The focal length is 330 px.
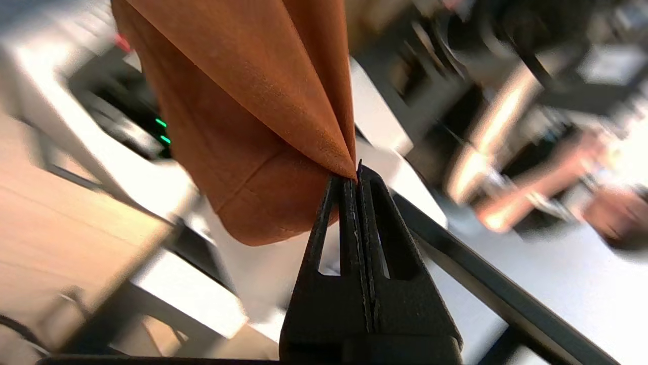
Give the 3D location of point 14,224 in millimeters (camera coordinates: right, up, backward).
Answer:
(-902, -112, -944)

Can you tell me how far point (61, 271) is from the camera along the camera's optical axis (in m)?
1.081

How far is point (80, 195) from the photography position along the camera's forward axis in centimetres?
100.9

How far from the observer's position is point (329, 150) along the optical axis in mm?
130

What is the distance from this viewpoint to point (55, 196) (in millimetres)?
970

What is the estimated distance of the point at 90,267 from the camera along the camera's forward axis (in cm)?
112.2

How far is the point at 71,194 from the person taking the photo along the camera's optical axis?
995 millimetres

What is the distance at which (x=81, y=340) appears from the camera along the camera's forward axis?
0.414 metres

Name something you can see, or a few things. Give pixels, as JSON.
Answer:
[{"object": "rust-brown fabric shorts", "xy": [263, 116]}]

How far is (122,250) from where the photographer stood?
3.772 feet
